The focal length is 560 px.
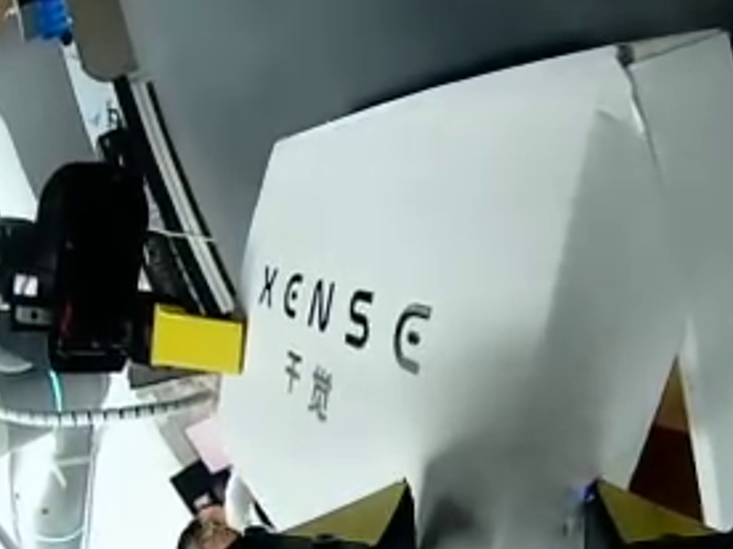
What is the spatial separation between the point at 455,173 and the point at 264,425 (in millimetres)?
132

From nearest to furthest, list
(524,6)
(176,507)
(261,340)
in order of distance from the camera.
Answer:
(524,6) → (261,340) → (176,507)

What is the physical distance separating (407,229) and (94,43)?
1.753 m

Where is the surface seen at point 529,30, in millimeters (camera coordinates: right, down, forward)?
(47, -76, 156)

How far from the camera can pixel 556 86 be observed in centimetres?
9.9

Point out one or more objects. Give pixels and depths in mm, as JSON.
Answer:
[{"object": "lid", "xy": [500, 263], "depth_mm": 102}]

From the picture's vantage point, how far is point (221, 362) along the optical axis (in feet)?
0.797

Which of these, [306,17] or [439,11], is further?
[306,17]

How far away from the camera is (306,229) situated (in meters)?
0.191

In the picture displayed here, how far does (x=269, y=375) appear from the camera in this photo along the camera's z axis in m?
0.205

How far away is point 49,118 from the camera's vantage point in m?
2.595

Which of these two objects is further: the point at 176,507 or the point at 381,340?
the point at 176,507

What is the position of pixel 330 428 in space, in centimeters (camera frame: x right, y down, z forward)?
(-1.1, 4.3, 15.3)

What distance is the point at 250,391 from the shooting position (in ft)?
0.737

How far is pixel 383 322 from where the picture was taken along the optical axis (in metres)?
0.134

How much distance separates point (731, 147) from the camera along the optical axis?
0.332ft

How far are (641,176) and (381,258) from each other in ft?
0.223

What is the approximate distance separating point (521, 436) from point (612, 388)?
21 mm
